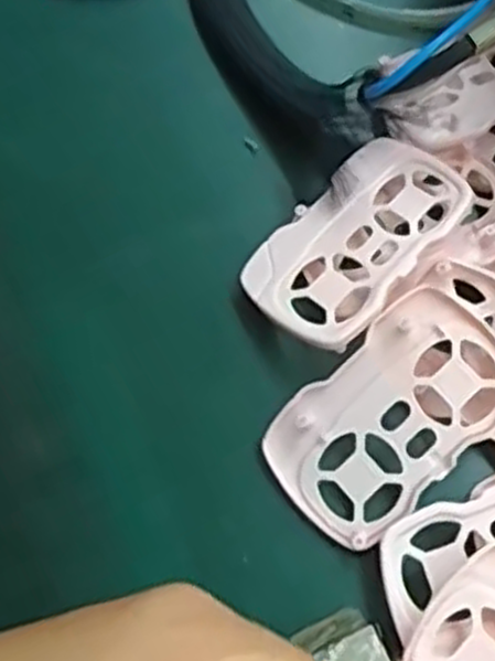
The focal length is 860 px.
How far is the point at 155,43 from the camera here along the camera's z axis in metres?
0.383

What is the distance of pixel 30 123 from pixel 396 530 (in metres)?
0.249

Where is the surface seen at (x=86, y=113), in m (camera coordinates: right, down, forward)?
(-0.074, -0.101, 0.397)

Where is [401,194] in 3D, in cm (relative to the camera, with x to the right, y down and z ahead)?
(6.0, -5.3, 32.5)

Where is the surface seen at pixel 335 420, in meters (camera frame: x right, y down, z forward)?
(0.031, 0.031, 0.304)

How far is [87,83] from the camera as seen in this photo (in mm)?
396

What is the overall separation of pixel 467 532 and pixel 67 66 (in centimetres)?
27.0

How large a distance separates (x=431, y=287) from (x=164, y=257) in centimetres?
12.0

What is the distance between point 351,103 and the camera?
323 millimetres

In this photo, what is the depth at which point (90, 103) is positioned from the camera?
0.395m

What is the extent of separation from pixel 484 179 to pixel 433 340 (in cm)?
8.5

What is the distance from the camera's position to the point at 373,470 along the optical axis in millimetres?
300

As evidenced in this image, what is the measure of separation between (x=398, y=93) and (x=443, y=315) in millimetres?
88

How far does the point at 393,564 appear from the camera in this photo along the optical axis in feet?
0.942

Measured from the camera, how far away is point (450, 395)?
11.63 inches

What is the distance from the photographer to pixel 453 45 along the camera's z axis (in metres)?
0.305

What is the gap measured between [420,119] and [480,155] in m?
0.029

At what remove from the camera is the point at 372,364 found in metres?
0.303
